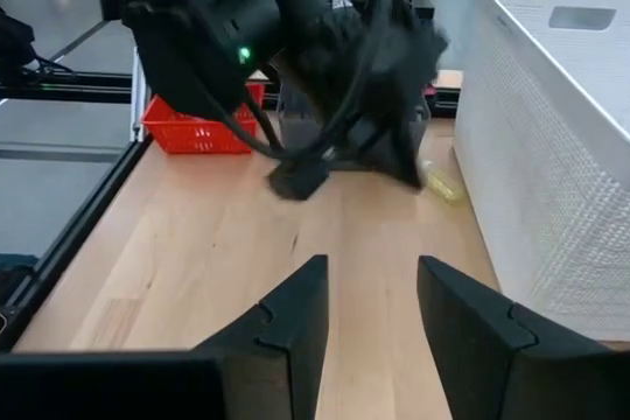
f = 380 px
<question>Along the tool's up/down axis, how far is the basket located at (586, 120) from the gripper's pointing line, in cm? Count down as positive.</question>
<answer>-2.6</answer>
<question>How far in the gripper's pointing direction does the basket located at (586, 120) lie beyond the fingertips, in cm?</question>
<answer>13.8</answer>
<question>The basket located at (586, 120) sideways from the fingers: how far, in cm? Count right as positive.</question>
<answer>13.8</answer>
